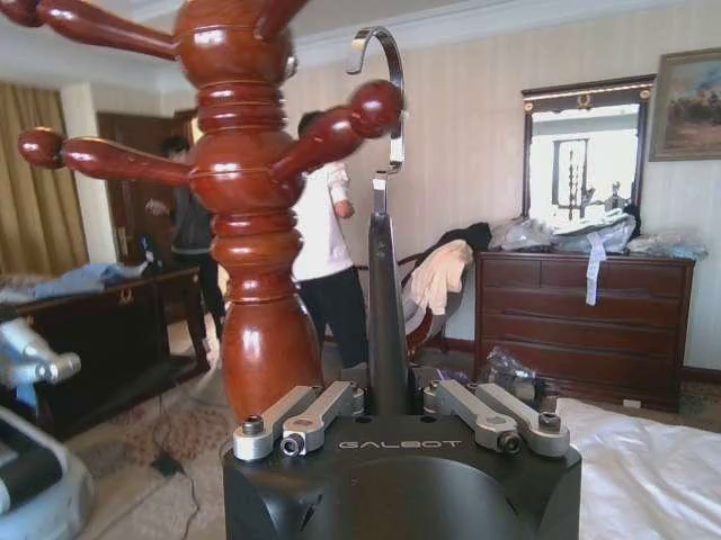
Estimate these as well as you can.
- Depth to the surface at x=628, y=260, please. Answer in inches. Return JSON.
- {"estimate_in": 98.4}
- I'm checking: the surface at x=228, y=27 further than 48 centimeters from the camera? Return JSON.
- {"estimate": false}
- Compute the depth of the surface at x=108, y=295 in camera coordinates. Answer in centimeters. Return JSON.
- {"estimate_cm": 258.4}
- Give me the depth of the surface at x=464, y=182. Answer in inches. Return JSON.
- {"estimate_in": 130.1}
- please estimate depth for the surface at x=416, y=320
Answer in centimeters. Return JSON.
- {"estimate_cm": 288.0}
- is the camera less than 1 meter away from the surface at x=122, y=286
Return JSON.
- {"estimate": false}
